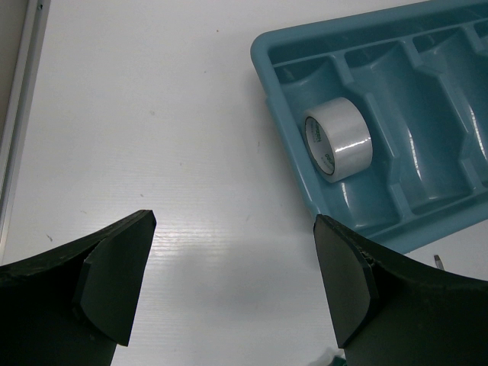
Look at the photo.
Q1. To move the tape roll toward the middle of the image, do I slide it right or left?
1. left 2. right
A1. 1

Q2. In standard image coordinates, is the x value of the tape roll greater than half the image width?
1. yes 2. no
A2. 1

